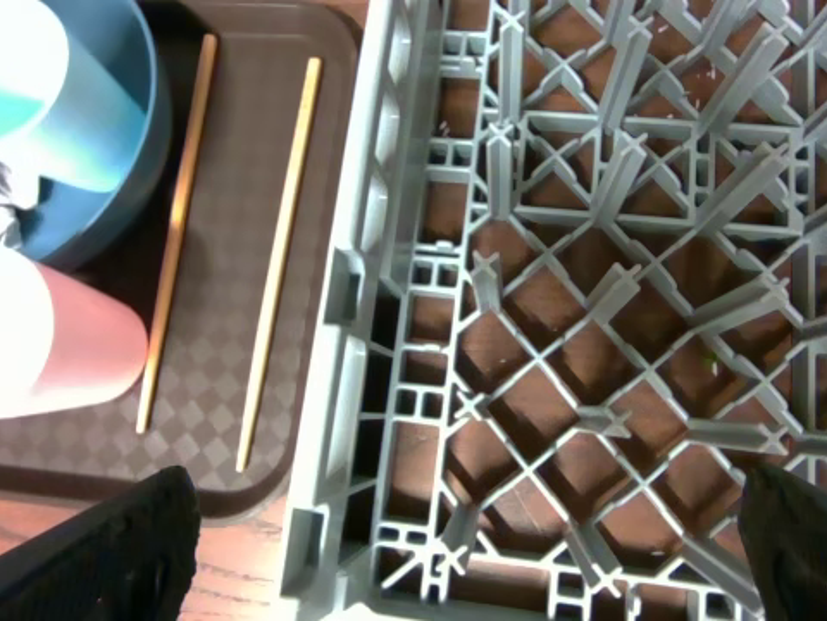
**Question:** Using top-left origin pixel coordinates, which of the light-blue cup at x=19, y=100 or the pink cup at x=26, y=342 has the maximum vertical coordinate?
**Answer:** the pink cup

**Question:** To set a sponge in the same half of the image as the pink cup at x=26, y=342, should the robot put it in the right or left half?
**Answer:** left

